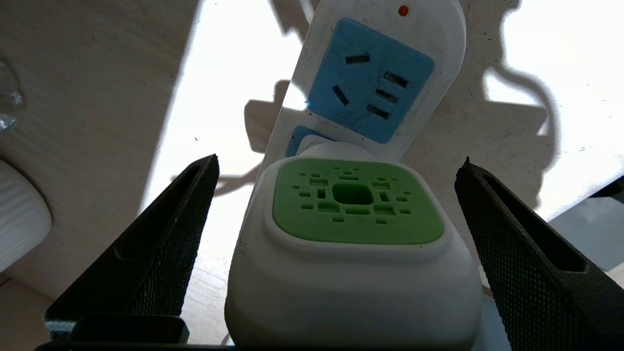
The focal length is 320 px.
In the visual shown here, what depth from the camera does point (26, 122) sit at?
202 mm

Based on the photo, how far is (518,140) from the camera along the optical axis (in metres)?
0.134

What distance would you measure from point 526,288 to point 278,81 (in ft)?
0.413

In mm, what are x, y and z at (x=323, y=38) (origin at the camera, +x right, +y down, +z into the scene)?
(4, -53, 116)

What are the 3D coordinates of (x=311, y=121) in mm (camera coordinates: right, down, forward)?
(0, -25, 136)

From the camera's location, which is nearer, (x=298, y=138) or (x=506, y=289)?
(x=506, y=289)

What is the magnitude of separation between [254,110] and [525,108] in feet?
0.400

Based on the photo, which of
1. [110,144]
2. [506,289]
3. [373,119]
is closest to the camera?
[506,289]

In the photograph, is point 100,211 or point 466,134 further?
point 100,211

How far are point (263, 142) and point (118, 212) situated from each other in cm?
14.9

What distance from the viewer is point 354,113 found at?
130mm

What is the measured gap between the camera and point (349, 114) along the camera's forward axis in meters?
0.130

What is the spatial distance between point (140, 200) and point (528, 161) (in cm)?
24.1

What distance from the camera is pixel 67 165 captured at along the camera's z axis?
222 millimetres

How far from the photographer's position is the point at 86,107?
0.613 feet

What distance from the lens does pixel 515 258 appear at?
8.7 centimetres

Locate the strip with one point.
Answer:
(384, 73)

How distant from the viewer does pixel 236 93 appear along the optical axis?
0.161 m
